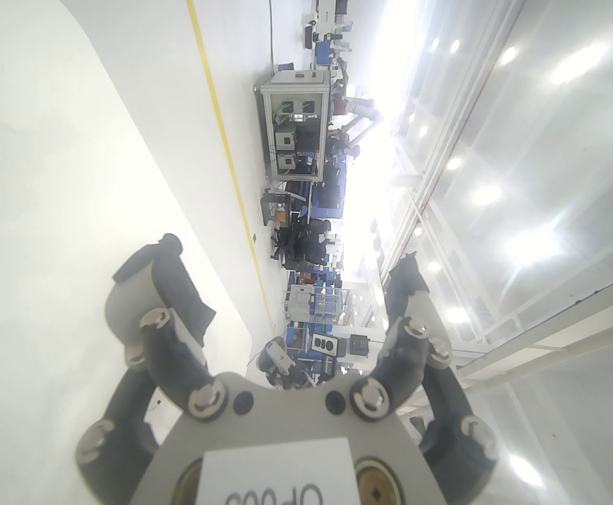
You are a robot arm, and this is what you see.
[request] Say the depth of point (258, 126). Reply in plain English.
[reply] The z-distance from the camera to point (258, 126) is 280 cm.
[request] Of point (425, 66) and point (379, 114), which one is farther from the camera? Reply in plain English.
[reply] Of point (379, 114) and point (425, 66), the one sitting further away is point (425, 66).
[request] Tell me the distance from the viewpoint to point (512, 58). Reply in plain English.
[reply] Point (512, 58) appears at a camera distance of 355 cm.
[request] What's the distance to point (224, 256) from the camera position? Reply in plain English.
[reply] Point (224, 256) lies at roughly 211 cm from the camera.
[request] In this picture, how far from the camera is point (505, 363)? Reply in plain English.
[reply] From the lens, point (505, 363) is about 389 cm away.
